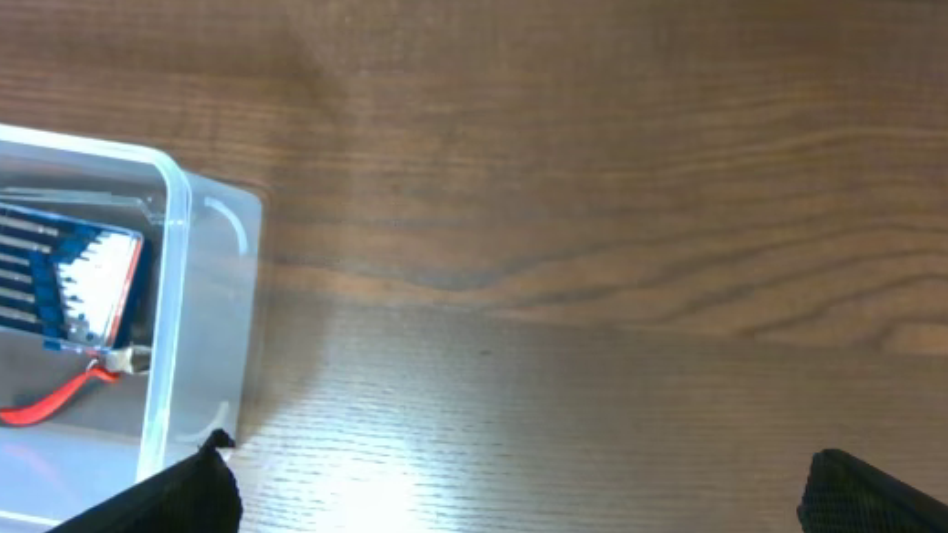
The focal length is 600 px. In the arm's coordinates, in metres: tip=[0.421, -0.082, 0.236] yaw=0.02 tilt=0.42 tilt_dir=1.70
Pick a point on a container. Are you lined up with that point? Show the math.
Container: pixel (22, 477)
Spot straight below the gripper: (538, 338)
Gap right in the image ~ -0.320 m
Gap up in the image ~ -0.092 m
Image right, in the arm's axes = (cos(yaw), sin(yaw)) = (cos(0.02), sin(0.02)) = (1.000, 0.020)
Image up, in the arm's axes = (-sin(yaw), cos(yaw)) = (-0.020, 1.000)
Move = gap right * image right + gap up * image up = -0.320 * (1.000, 0.020) + (-0.092) * (-0.020, 1.000) = (-0.318, -0.098) m
Target = tip + move = (0.421, -0.082) + (-0.318, -0.098) = (0.103, -0.180) m
Distance to move = sqrt((-0.318)**2 + (-0.098)**2) = 0.333 m
Lined up (within 0.02 m)? 0.333 >= 0.02, so no
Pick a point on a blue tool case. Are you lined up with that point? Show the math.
Blue tool case: pixel (39, 269)
Spot straight below the gripper: (538, 338)
Gap right in the image ~ -0.290 m
Gap up in the image ~ 0.038 m
Image right, in the arm's axes = (cos(yaw), sin(yaw)) = (cos(0.02), sin(0.02)) = (1.000, 0.020)
Image up, in the arm's axes = (-sin(yaw), cos(yaw)) = (-0.020, 1.000)
Move = gap right * image right + gap up * image up = -0.290 * (1.000, 0.020) + 0.038 * (-0.020, 1.000) = (-0.291, 0.032) m
Target = tip + move = (0.421, -0.082) + (-0.291, 0.032) = (0.130, -0.050) m
Distance to move = sqrt((-0.291)**2 + 0.032**2) = 0.293 m
Lined up (within 0.02 m)? 0.293 >= 0.02, so no
